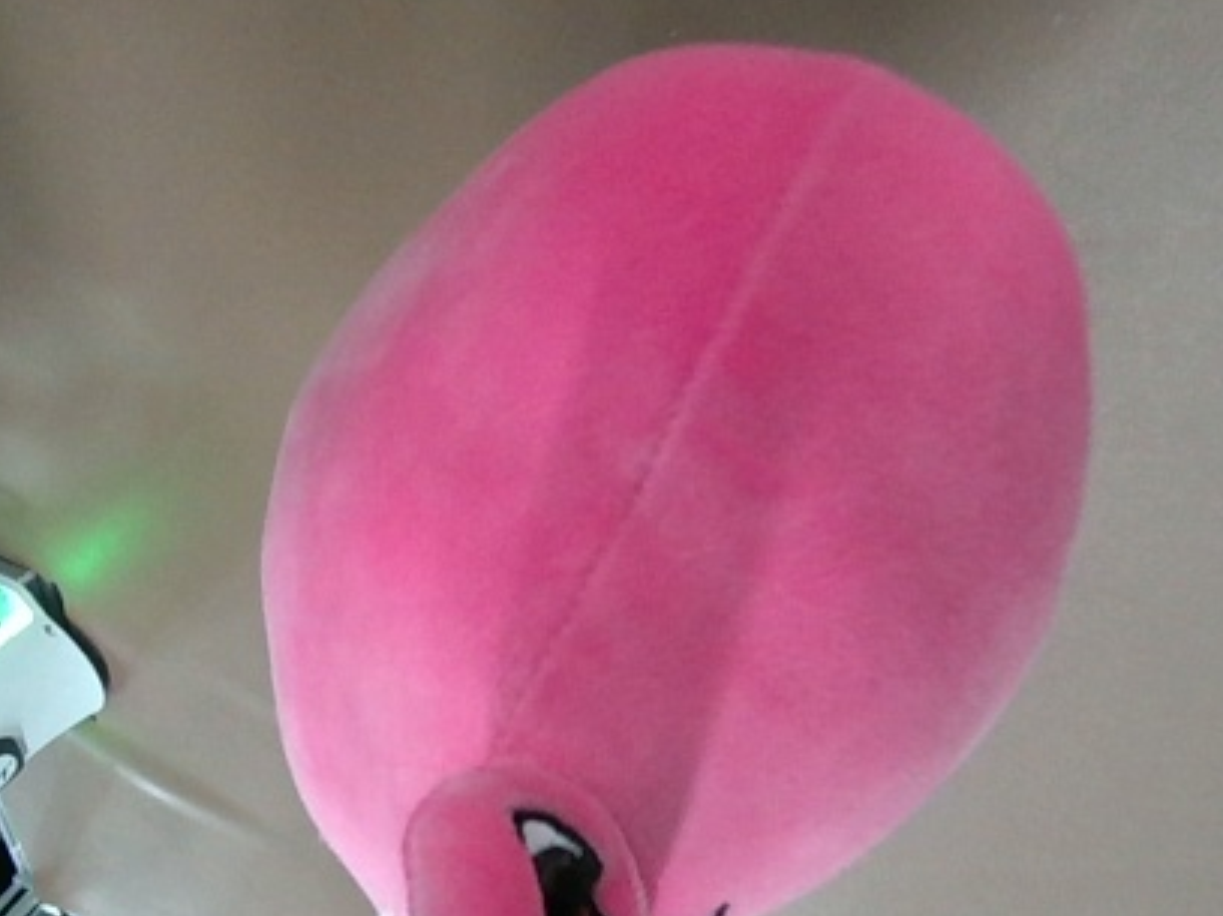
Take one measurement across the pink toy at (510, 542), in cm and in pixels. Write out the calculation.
True span ≈ 12.7 cm
Edges: (313, 373), (866, 849)
Span in the image = √((866 - 313)² + (849 - 373)²) = 730 px
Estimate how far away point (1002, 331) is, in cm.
19.9
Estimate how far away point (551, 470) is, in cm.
17.9
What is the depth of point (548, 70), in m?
0.43
